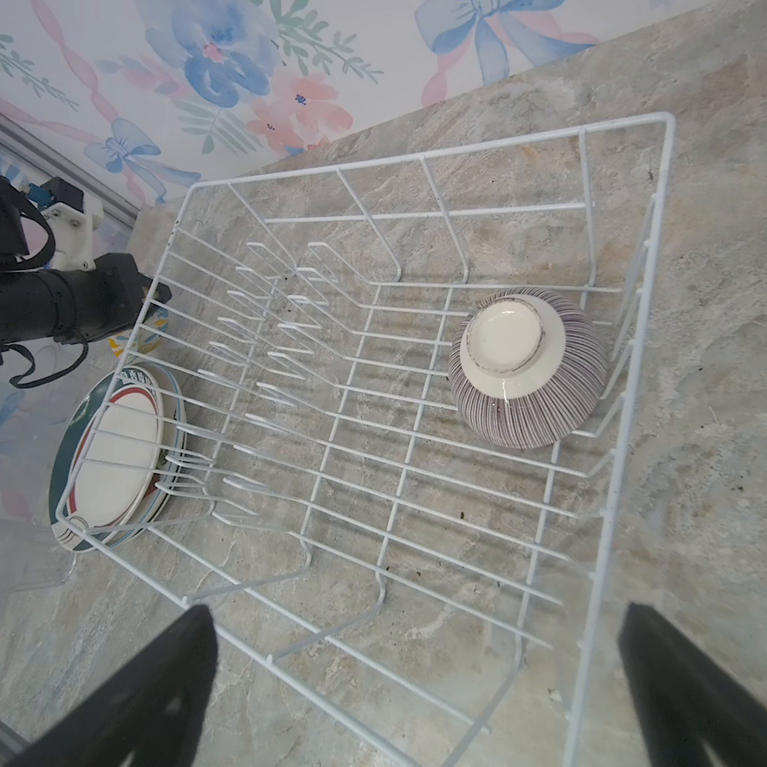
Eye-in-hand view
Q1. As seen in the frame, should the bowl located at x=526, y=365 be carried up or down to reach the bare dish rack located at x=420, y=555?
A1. down

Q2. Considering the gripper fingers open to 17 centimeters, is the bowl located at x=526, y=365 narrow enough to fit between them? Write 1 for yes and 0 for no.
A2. 1

